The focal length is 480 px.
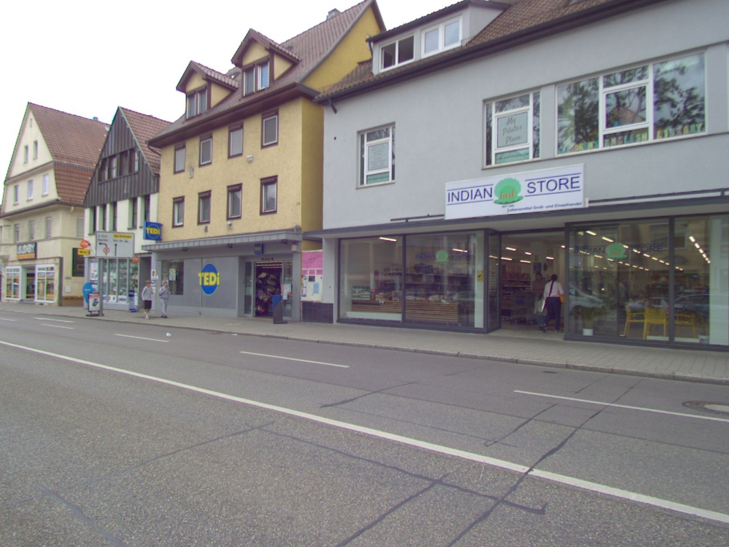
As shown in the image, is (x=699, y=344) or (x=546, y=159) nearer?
(x=699, y=344)

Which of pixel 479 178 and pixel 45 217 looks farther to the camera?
pixel 45 217

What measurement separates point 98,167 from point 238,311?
52.2ft

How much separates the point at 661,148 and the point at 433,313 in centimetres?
736

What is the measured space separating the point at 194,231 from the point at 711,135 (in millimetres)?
19309

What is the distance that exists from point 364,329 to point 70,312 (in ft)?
68.8

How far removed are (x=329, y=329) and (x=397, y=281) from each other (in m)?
4.74

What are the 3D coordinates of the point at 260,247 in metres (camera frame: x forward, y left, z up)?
(19.18, 4.23, 1.03)

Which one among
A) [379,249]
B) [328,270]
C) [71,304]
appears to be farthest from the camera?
[71,304]

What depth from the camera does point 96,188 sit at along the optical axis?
93.1 ft

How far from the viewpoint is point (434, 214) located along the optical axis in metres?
14.8

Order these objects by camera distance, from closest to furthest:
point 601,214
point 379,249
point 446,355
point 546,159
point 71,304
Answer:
point 446,355
point 601,214
point 546,159
point 379,249
point 71,304

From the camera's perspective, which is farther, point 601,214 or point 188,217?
point 188,217

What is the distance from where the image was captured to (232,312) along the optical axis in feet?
67.1

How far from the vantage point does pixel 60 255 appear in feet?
104

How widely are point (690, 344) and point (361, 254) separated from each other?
10404 mm

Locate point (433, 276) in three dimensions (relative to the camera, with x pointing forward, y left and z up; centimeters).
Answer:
(2267, -318, -12)

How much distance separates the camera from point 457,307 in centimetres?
1528

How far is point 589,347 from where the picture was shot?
446 inches

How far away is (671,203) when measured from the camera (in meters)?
10.4

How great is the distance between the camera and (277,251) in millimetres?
18707

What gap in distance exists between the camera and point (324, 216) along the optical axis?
1926 centimetres

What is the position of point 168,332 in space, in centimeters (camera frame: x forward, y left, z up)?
(1545, 654, -192)
